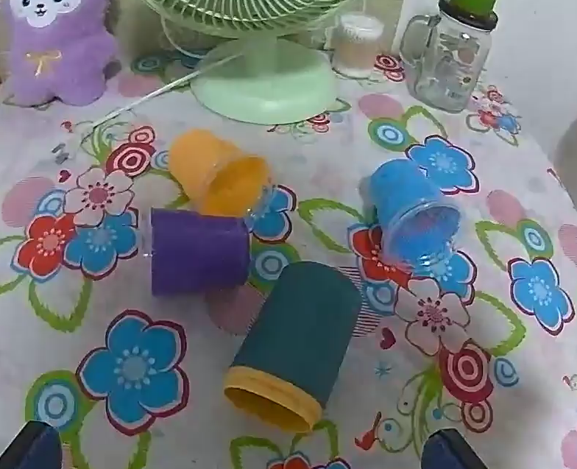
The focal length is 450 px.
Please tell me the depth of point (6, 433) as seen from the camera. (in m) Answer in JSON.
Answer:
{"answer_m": 0.263}
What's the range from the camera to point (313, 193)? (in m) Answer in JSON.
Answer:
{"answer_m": 0.433}
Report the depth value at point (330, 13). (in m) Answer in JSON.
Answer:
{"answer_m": 0.387}
